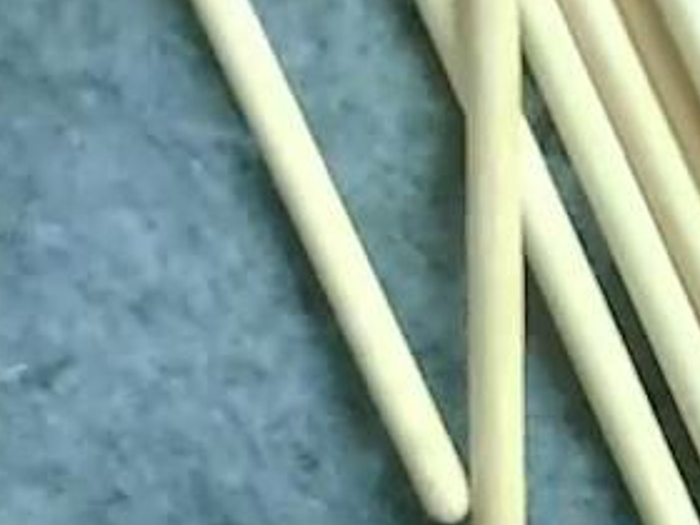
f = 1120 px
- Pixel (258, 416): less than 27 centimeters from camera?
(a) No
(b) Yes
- (b)
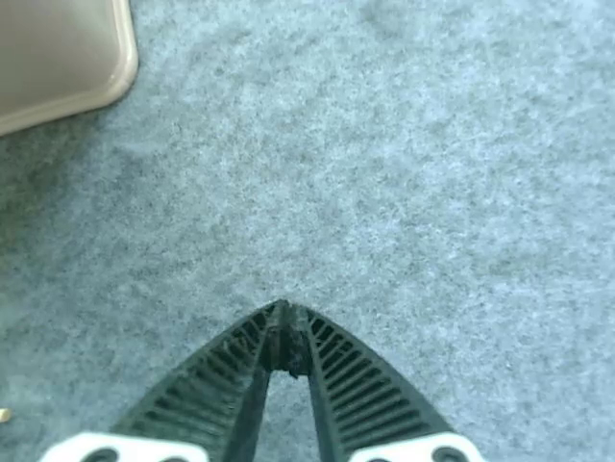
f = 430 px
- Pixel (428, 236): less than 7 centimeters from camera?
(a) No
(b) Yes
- (a)
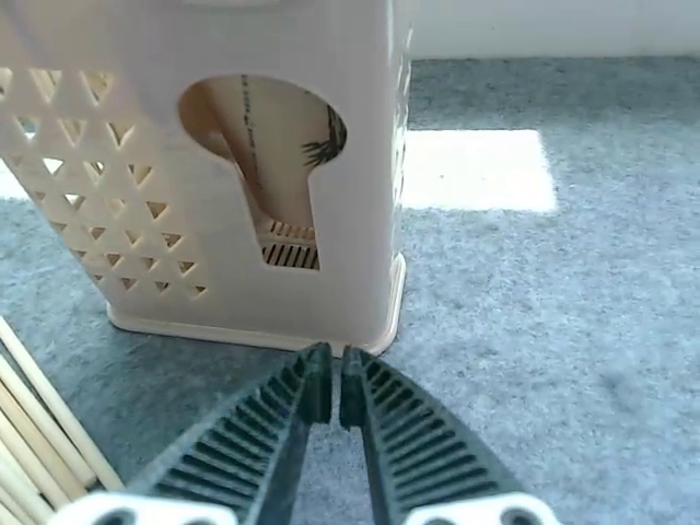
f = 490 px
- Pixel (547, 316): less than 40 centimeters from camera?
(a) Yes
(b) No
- (a)
